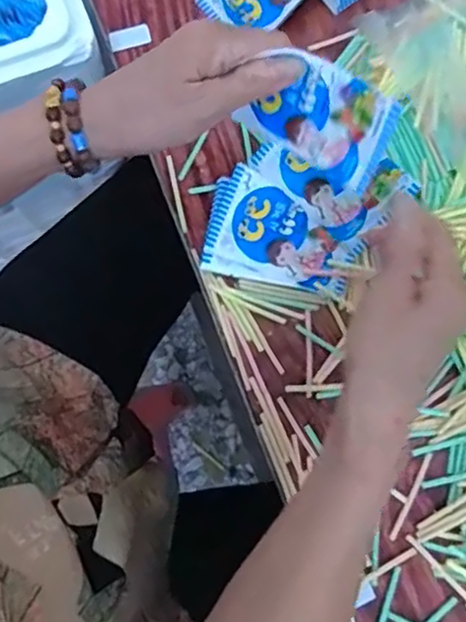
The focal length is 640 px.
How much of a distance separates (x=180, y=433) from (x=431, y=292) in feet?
2.481

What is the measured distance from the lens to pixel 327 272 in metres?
0.463

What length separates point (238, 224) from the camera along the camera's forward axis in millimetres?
466

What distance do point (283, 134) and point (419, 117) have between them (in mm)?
121

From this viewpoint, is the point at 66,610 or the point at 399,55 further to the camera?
the point at 399,55

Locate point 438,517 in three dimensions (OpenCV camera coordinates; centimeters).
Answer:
(13.6, 13.6, 44.3)

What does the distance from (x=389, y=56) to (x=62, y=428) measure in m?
0.366

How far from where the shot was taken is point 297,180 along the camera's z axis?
18.29 inches

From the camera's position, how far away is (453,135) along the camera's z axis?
444 millimetres

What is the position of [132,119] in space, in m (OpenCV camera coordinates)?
(-0.054, -0.103, 0.338)

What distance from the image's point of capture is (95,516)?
44.1 cm

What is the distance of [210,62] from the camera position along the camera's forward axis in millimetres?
330

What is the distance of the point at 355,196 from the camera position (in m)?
0.460

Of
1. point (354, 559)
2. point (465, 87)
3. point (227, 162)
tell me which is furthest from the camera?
point (227, 162)

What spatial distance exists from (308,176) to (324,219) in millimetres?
34

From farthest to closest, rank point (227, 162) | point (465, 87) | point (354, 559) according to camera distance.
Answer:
point (227, 162) → point (465, 87) → point (354, 559)

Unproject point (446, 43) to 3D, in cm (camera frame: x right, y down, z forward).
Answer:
(15.3, -19.2, 45.1)

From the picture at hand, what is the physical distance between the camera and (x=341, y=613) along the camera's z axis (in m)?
0.346

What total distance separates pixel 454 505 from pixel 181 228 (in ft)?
0.879

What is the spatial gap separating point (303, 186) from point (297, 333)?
0.351 ft

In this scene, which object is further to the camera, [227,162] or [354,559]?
[227,162]

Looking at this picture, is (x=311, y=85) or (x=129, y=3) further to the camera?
(x=129, y=3)

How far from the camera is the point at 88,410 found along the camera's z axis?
0.541 meters
